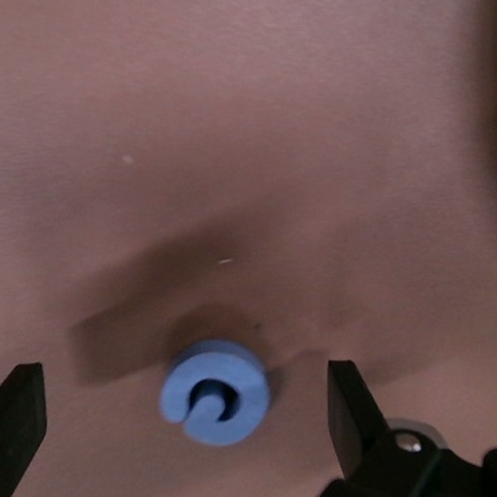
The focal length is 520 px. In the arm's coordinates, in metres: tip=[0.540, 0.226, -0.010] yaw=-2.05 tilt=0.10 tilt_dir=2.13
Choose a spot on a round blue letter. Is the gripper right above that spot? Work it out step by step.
Round blue letter: pixel (212, 391)
Going straight down, the gripper lands at: (186, 374)
Gap right in the image ~ 0.009 m
Gap up in the image ~ 0.000 m
Image right, in the arm's axes = (cos(yaw), sin(yaw)) = (cos(-2.05), sin(-2.05)) = (-0.461, -0.887)
Image up, in the arm's axes = (-sin(yaw), cos(yaw)) = (0.887, -0.461)
Move = gap right * image right + gap up * image up = 0.009 * (-0.461, -0.887) + 0.000 * (0.887, -0.461) = (-0.004, -0.008) m
Target = tip + move = (0.540, 0.226) + (-0.004, -0.008) = (0.536, 0.218) m
Length of the move = sqrt((-0.004)**2 + (-0.008)**2) = 0.009 m
Lined up (within 0.02 m)? 0.009 < 0.02, so yes
